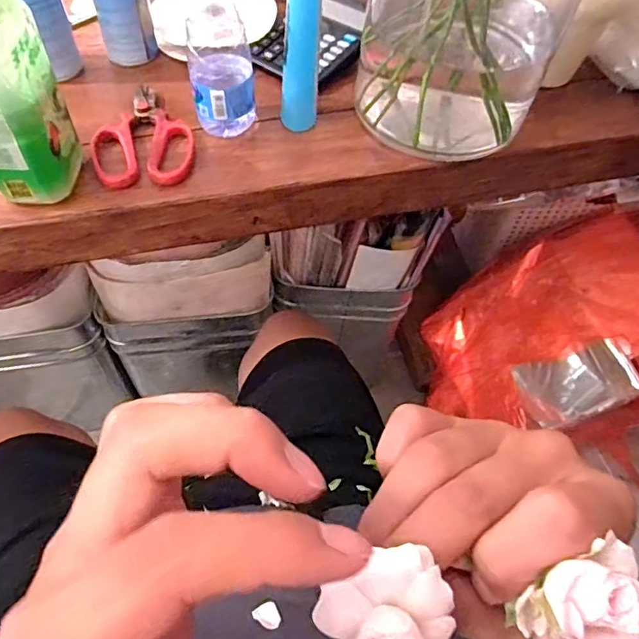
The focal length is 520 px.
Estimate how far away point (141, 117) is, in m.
0.56
